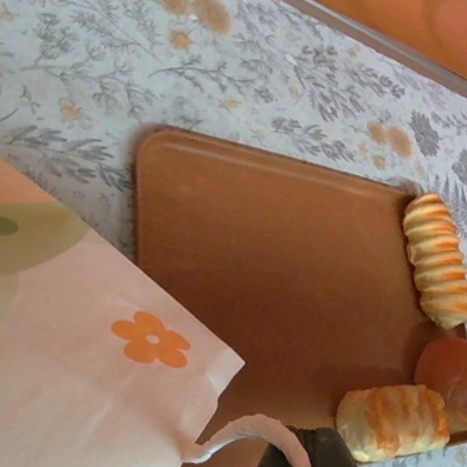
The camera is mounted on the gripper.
1. Compared to 20 millimeters, is the ridged loaf seen at (437, 258) wider?
(A) Yes
(B) No
A
2. Could you estimate how far the brown board seen at (266, 269) is from the camera?
(A) 953 millimeters
(B) 103 millimeters
(C) 453 millimeters
(D) 216 millimeters
C
3. Along whichever side is longest, how long is the ridged loaf seen at (437, 258)?
(A) 69 millimeters
(B) 16 millimeters
(C) 146 millimeters
(D) 33 millimeters
C
4. What's the depth to the ridged loaf seen at (437, 258)?
(A) 1158 millimeters
(B) 558 millimeters
(C) 129 millimeters
(D) 269 millimeters
B
5. How far does the round bun seen at (455, 376) lie from the point of view of this shot?
(A) 269 millimeters
(B) 513 millimeters
(C) 141 millimeters
B
